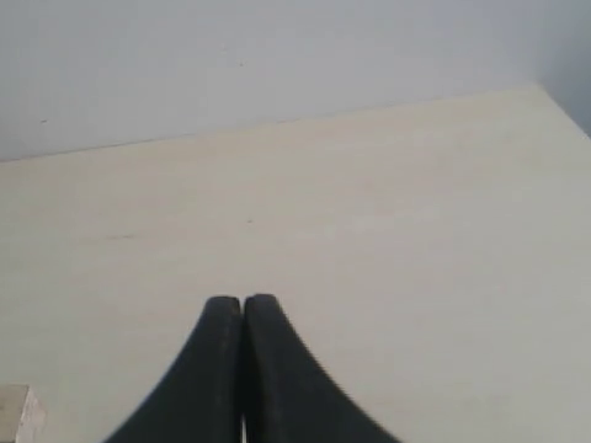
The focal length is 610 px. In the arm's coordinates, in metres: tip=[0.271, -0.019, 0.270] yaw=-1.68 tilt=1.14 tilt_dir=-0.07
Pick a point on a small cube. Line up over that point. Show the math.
Small cube: at (0, 426)
Spot straight below the gripper: below the image
Error right in the image ≈ -0.166 m
Error up in the image ≈ 0.098 m
Image right, in the arm's axes = (cos(yaw), sin(yaw)) = (cos(-1.68), sin(-1.68)) = (-0.109, -0.994)
Image up, in the arm's axes = (-sin(yaw), cos(yaw)) = (0.994, -0.109)
Move = error right * image right + error up * image up = -0.166 * (-0.109, -0.994) + 0.098 * (0.994, -0.109) = (0.116, 0.154) m
Goal = tip + move = (0.271, -0.019) + (0.116, 0.154) = (0.387, 0.135) m
Length of the move = sqrt(0.116^2 + 0.154^2) = 0.193 m
Lined up to begin with (within 0.02 m)? 0.193 >= 0.02, so no
